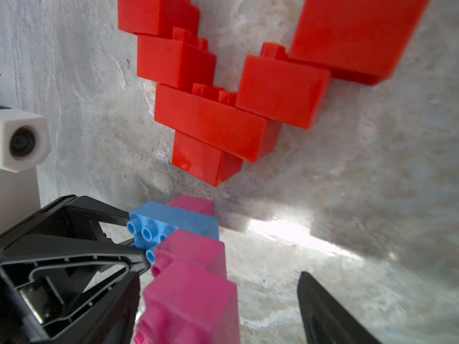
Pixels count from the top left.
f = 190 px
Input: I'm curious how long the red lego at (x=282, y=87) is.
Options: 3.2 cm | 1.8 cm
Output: 3.2 cm
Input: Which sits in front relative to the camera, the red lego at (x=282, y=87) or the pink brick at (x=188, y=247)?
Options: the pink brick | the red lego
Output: the red lego
